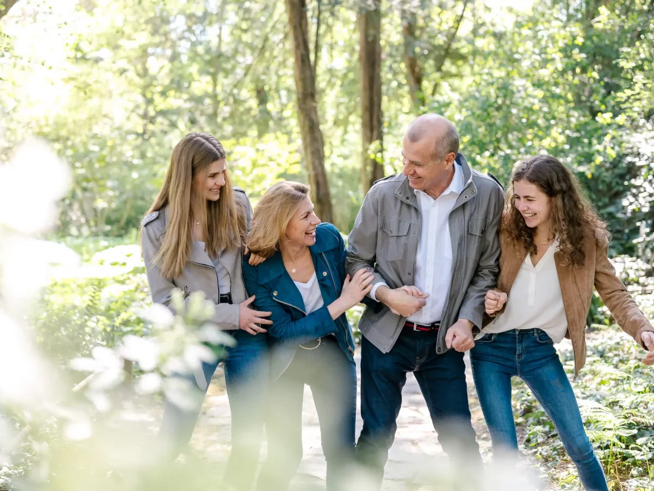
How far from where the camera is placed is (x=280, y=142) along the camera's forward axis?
36.5 feet

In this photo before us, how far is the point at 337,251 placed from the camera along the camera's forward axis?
3.49m

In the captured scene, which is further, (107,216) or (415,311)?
(107,216)

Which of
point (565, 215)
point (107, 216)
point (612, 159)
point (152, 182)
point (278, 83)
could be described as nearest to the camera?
point (565, 215)

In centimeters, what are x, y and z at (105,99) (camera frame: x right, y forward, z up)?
(-452, 1398, 298)

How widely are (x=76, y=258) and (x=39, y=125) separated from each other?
11934mm

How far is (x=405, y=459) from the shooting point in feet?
15.6

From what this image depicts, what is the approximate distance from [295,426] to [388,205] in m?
1.16

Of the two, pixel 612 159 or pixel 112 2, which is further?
pixel 112 2

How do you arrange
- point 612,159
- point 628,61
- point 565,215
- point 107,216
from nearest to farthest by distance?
point 565,215 < point 628,61 < point 612,159 < point 107,216

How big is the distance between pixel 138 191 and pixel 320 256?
14.9 metres

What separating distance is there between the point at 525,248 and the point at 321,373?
1139mm

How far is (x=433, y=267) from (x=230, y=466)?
8.10 ft

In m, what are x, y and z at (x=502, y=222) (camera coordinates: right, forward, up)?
(0.86, 3.38, 0.11)

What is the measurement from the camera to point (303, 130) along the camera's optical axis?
997 centimetres

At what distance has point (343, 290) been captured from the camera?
130 inches

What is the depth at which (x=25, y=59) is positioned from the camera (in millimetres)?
5398

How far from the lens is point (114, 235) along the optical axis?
1816 cm

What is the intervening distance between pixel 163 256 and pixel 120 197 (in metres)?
15.3

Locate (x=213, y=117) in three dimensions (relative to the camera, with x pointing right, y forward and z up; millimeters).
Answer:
(-2527, 15296, 2841)

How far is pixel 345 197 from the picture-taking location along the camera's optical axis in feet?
59.2

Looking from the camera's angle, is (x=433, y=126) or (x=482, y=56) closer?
(x=433, y=126)

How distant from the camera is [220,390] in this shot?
6.45m
